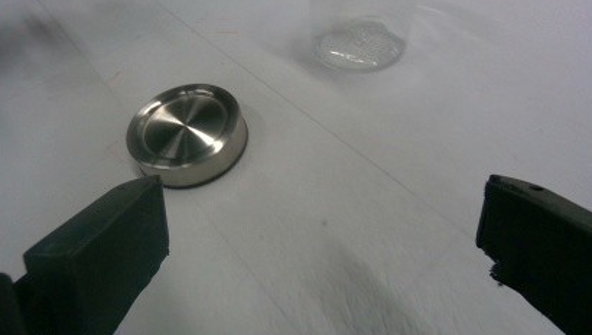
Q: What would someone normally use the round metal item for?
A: It looks like a lid, which is normally used to close a container.
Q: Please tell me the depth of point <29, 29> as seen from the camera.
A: 0.312 meters.
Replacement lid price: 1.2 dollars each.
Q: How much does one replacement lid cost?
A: One replacement lid costs 1.2 dollars.
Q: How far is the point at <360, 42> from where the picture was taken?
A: 0.257 meters.
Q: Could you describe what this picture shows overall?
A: A round, shiny metal lid sits on a pale, lightly marked surface, with the bottom of a clear container visible near the top edge. Two dark gripper fingers reach in from the left and right sides. The picture is slightly blurry.
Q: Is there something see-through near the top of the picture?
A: Yes, a clear container.
